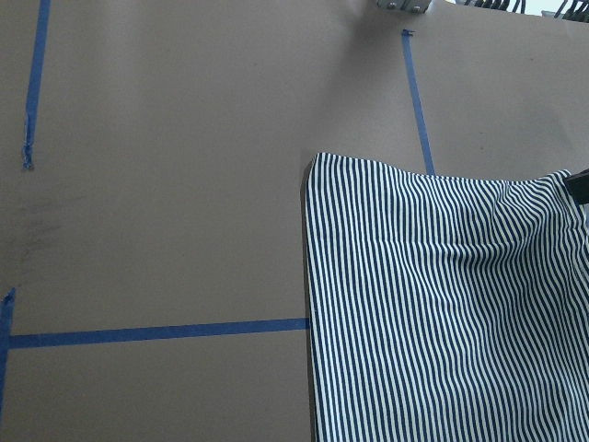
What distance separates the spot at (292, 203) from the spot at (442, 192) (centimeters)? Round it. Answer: They're about 17 cm apart.
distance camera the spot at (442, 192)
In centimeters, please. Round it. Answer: Looks like 47 cm.
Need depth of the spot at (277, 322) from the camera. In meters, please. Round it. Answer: Looks like 0.38 m.
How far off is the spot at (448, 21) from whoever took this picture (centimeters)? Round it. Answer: That's 55 cm.
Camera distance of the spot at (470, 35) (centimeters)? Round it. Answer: 56 cm.
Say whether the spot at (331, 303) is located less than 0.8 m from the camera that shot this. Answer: yes
